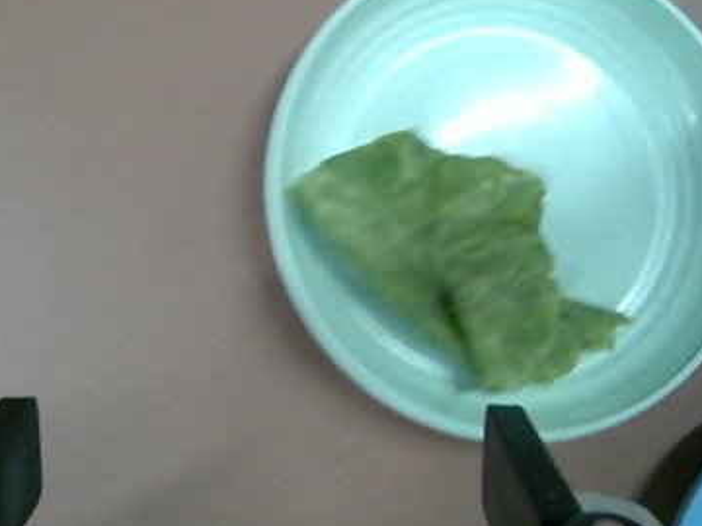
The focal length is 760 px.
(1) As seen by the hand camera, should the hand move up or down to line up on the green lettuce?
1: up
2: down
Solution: 1: up
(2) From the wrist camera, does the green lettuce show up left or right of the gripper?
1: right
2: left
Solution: 1: right
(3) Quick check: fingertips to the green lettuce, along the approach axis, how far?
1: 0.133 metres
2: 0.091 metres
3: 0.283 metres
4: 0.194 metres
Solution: 1: 0.133 metres
